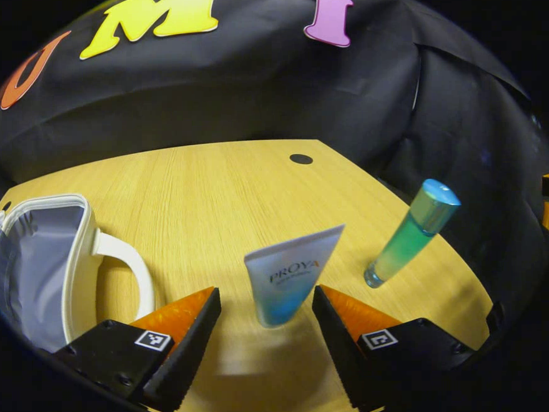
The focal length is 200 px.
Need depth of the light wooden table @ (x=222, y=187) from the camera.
approximately 32.0 centimeters
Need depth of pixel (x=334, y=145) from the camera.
approximately 57.2 centimeters
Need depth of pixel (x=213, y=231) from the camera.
approximately 24.2 centimeters
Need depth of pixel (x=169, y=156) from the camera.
approximately 39.2 centimeters
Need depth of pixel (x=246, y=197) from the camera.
approximately 30.6 centimeters
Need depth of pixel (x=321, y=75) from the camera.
approximately 40.0 centimeters
